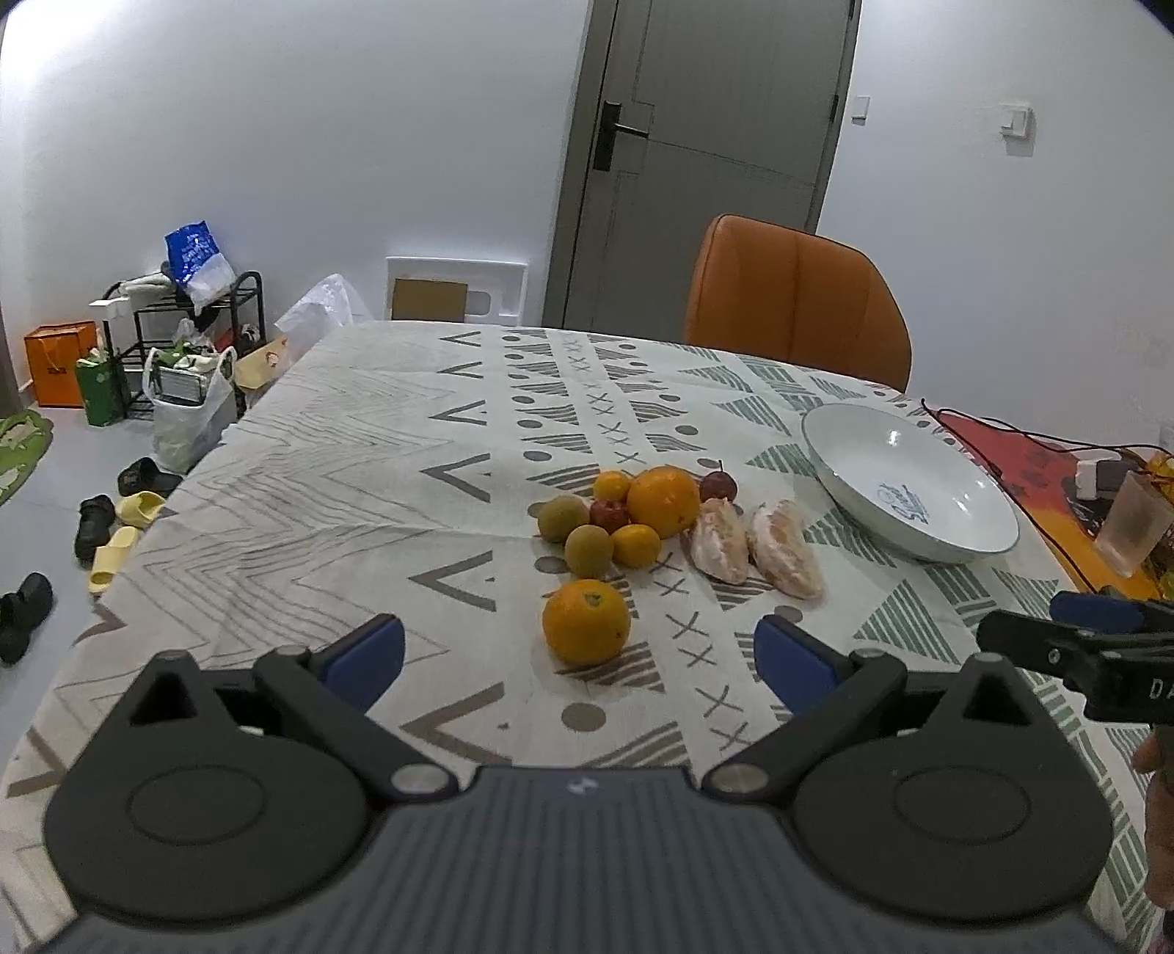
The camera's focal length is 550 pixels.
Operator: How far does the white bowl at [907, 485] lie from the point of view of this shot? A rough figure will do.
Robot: 42 centimetres
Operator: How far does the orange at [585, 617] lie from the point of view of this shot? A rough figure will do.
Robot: 22 centimetres
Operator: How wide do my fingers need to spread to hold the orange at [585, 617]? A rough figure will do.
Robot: 4 centimetres
